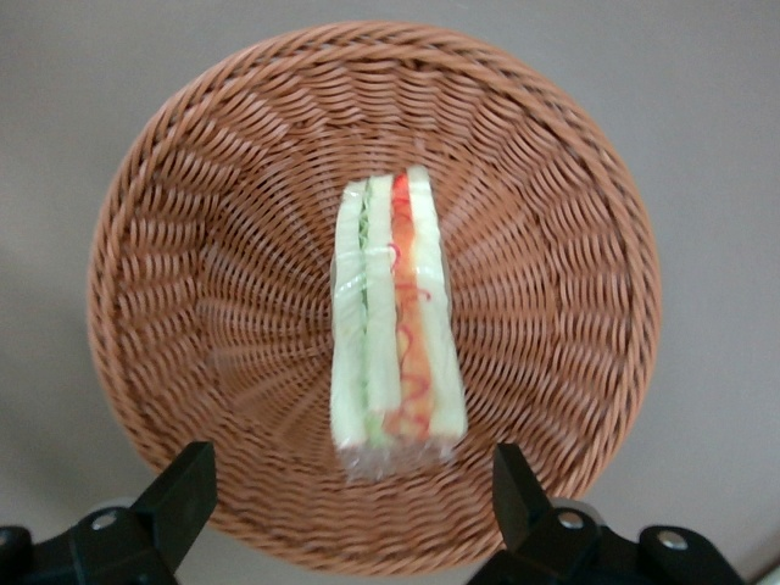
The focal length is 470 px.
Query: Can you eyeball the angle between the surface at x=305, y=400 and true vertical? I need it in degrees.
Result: 88 deg.
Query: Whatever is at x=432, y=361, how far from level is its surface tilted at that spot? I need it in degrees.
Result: 47 deg.
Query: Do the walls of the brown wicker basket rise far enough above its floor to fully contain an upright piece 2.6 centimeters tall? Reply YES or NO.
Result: YES.
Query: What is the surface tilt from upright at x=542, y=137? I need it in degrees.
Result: 37 deg.
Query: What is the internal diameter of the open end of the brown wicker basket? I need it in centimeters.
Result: 27.4 centimeters.
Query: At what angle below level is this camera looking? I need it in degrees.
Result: 78 deg.
